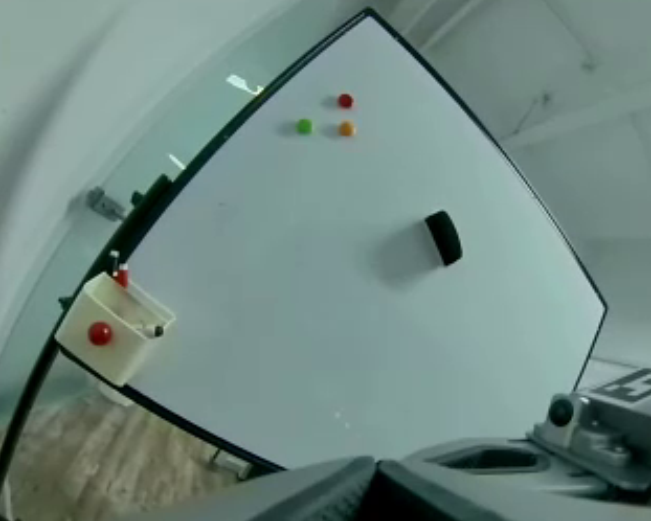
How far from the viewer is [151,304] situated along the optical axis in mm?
479

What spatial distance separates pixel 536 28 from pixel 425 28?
2.904 feet

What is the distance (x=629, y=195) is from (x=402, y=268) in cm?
318.3

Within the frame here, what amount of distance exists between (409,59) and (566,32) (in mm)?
2071

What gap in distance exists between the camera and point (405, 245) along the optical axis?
1.997ft

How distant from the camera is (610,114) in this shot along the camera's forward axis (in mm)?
1701

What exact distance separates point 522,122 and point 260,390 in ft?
10.138

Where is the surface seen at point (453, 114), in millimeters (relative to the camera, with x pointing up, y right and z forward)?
(345, 281, 664)

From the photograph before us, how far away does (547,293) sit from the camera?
0.727 metres

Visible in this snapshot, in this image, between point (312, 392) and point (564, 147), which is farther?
point (564, 147)

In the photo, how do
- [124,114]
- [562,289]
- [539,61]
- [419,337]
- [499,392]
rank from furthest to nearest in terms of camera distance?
1. [539,61]
2. [124,114]
3. [562,289]
4. [499,392]
5. [419,337]

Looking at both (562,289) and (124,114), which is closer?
(562,289)

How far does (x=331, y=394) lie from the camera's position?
1.797ft

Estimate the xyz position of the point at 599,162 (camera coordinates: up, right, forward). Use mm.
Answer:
(982, 2417, 2196)

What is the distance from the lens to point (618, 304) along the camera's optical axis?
2375 mm

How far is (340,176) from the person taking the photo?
580mm

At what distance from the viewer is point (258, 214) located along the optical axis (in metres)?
0.537

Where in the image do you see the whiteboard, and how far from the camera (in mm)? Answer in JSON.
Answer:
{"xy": [340, 270], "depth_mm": 569}
